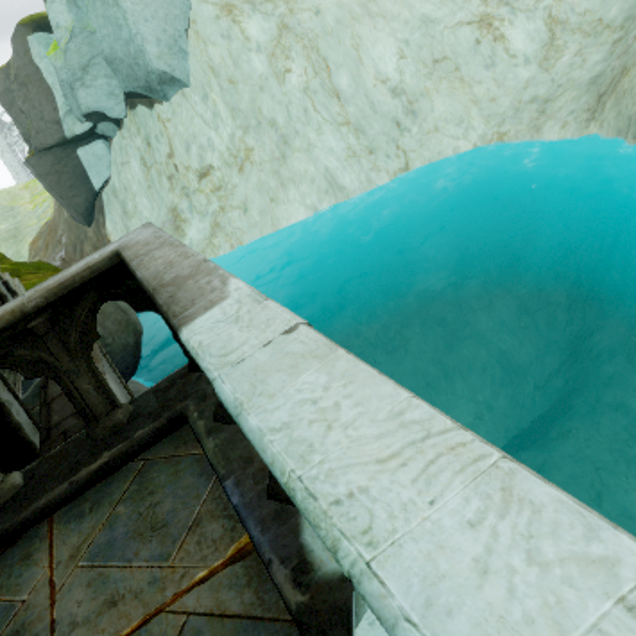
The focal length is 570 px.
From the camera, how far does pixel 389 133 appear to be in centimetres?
2623

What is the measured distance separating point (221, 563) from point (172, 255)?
5.67 ft

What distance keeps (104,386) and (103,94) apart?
91.6ft

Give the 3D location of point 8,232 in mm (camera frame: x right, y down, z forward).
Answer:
(-26741, -7425, 46110)

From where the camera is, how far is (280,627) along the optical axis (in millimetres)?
2788

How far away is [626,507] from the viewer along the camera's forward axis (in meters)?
15.6

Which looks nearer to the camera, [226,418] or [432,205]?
[226,418]

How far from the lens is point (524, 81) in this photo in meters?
24.2

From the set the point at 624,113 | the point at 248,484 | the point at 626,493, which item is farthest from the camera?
the point at 624,113

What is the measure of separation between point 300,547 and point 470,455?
6.48 ft

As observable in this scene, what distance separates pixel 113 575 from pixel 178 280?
1.85 metres

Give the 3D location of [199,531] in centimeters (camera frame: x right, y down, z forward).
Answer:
(-72, 123, 351)

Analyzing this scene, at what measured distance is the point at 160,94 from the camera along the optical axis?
27230 mm

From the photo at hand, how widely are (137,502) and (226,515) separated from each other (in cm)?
83

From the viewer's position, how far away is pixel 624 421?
17.5 metres

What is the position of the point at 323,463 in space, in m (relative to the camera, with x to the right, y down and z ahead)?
(0.00, 0.31, 1.34)

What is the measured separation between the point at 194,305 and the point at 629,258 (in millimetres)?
19426

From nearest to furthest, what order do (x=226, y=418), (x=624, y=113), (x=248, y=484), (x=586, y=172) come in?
1. (x=248, y=484)
2. (x=226, y=418)
3. (x=624, y=113)
4. (x=586, y=172)

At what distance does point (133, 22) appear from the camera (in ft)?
81.6

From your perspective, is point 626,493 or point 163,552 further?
point 626,493

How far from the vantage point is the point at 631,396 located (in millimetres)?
17900

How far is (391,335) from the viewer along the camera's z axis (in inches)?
969

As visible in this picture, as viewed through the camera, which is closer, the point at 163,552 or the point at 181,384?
the point at 163,552
